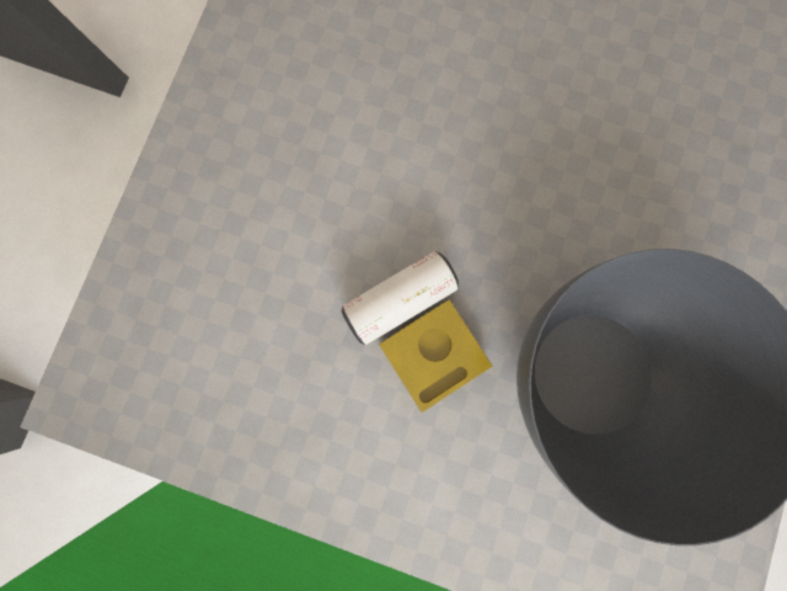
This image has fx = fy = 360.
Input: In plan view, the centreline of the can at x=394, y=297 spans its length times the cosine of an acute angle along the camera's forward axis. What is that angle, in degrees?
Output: approximately 57 deg
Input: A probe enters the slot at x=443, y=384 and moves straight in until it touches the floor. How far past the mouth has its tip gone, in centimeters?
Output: approximately 0.9cm
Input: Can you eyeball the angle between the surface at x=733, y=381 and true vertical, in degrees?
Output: approximately 21 deg
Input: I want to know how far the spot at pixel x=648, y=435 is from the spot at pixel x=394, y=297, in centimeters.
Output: approximately 33.7cm
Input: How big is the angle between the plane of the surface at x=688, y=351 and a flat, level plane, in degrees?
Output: approximately 55 deg
